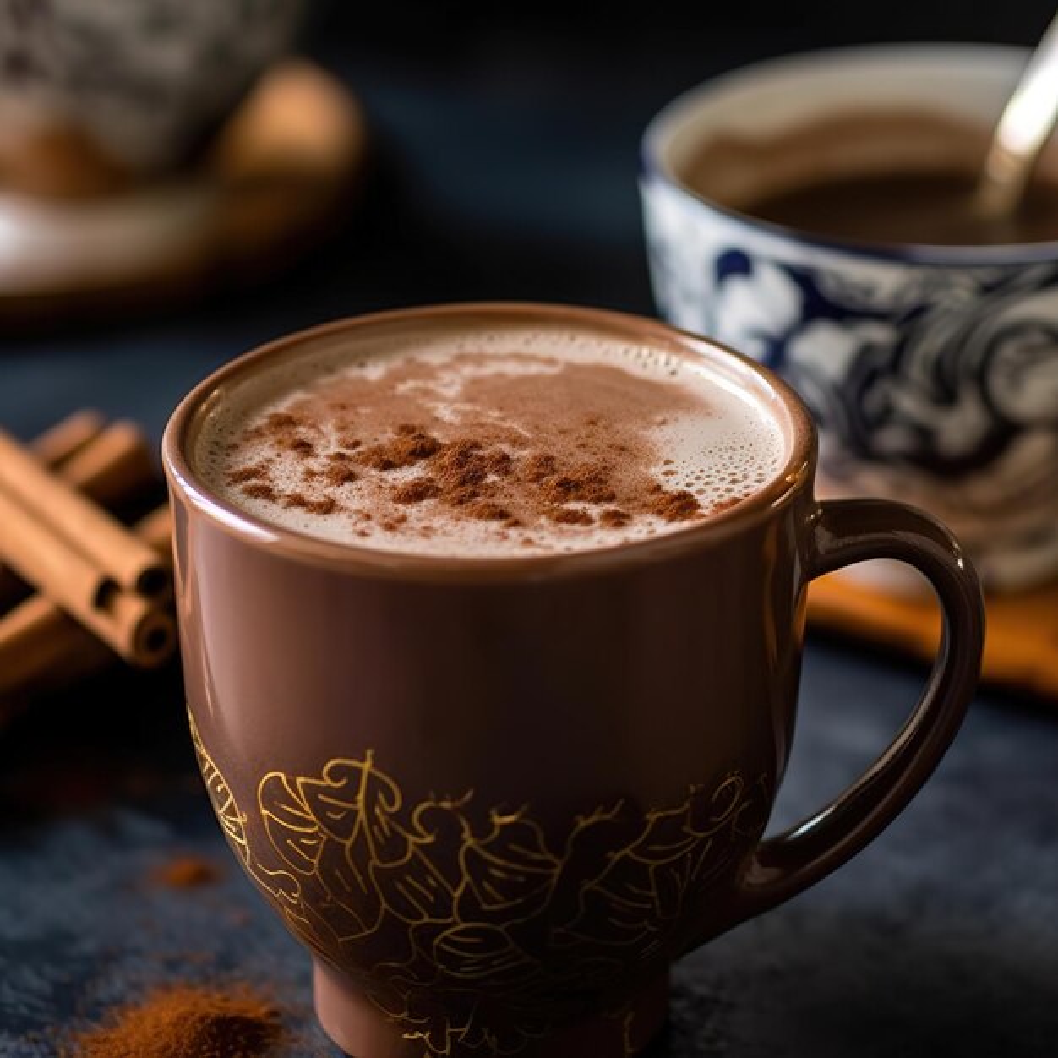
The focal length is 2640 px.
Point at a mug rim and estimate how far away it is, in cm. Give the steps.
Location: (492, 565)
Edge pixels: (163, 463), (812, 448)
Size in the image = sqrt((812 - 163)**2 + (463 - 448)**2) = 649 px
Actual size ~ 8.6 cm
Distance from the camera = focal length * actual size / size in the image = 2640 * 8.6 / 649 = 35.0 cm
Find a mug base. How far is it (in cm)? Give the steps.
Location: (567, 1041)
Edge pixels: (316, 1014), (661, 1028)
Size in the image = sqrt((661 - 316)**2 + (1028 - 1014)**2) = 345 px
Actual size ~ 5.1 cm
Distance from the camera = focal length * actual size / size in the image = 2640 * 5.1 / 345 = 39.0 cm
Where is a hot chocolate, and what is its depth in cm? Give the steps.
Location: (489, 445)
Edge pixels: (200, 445), (783, 440)
Size in the image = sqrt((783 - 200)**2 + (445 - 440)**2) = 583 px
Actual size ~ 8.4 cm
Distance from the camera = focal length * actual size / size in the image = 2640 * 8.4 / 583 = 38.0 cm
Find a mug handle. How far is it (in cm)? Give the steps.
Location: (925, 720)
Edge pixels: (779, 903), (932, 521)
Size in the image = sqrt((932 - 779)**2 + (903 - 521)**2) = 412 px
Actual size ~ 6.0 cm
Distance from the camera = focal length * actual size / size in the image = 2640 * 6.0 / 412 = 38.4 cm
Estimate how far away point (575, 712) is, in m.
0.35
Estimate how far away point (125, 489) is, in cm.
50.4
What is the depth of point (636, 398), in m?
0.39
